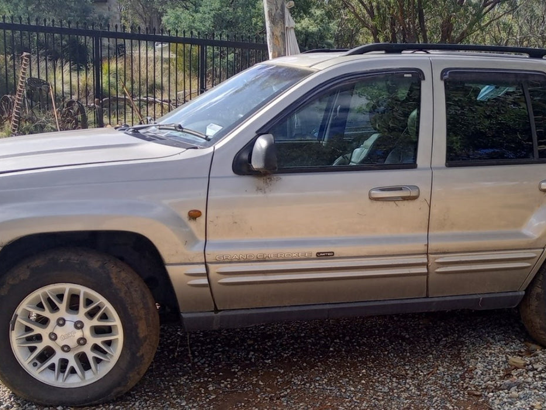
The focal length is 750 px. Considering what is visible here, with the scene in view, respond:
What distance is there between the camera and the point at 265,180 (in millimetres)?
4015

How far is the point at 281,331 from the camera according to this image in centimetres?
514

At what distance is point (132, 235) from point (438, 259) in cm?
174

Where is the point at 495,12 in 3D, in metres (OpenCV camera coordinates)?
(7.52, -6.51, 24.88)

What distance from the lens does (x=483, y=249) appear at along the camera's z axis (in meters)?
4.37

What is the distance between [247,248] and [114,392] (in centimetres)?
103

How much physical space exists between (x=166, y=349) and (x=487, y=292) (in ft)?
6.73

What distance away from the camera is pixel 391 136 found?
4316 millimetres

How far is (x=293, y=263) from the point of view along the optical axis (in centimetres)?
409

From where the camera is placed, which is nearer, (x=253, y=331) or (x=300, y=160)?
(x=300, y=160)

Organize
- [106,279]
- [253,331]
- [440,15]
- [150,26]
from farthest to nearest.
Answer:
[150,26] → [440,15] → [253,331] → [106,279]

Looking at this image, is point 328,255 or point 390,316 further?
point 390,316

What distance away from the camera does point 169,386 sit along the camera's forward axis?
14.0 ft

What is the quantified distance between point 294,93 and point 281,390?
1678mm

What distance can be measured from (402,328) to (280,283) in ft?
4.94

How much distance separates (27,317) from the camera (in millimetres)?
3928

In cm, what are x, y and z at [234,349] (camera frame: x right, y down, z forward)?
(-25, 93, 484)

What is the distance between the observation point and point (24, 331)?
12.9 ft

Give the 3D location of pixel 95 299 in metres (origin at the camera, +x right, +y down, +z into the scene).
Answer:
(-0.92, 0.49, 3.94)

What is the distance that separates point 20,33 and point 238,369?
9743 millimetres

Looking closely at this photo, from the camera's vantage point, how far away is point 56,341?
396 centimetres

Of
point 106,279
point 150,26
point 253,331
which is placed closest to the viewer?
point 106,279
